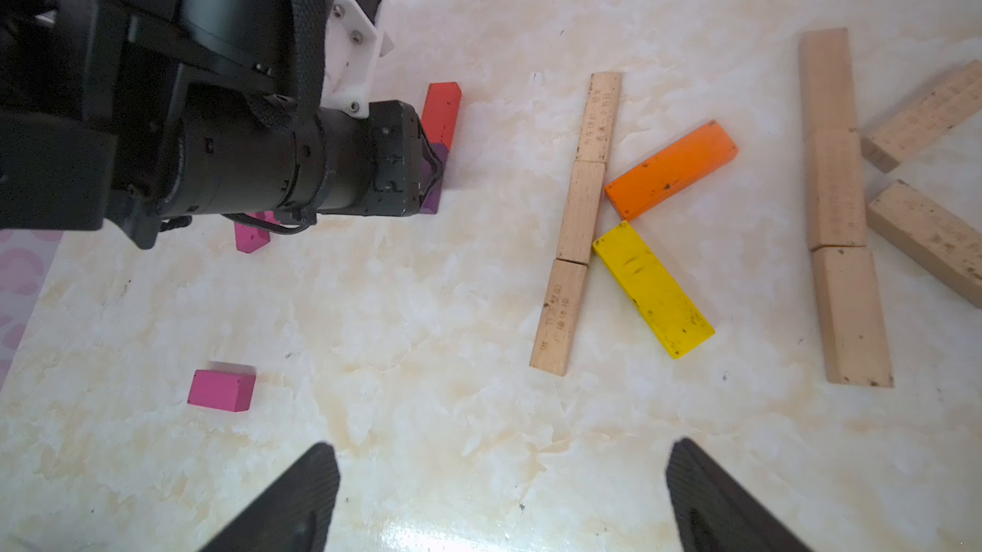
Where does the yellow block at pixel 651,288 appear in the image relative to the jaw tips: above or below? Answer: above
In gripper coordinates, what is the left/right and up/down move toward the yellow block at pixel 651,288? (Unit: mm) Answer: right: 104 millimeters and down: 44 millimeters
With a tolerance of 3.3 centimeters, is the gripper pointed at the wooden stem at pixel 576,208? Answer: no
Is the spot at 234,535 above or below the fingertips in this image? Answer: below
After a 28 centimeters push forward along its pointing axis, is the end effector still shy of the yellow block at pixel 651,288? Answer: no
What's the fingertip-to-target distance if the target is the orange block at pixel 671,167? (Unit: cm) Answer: roughly 24.1 centimeters
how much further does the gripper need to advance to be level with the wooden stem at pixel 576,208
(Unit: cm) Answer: roughly 20.4 centimeters
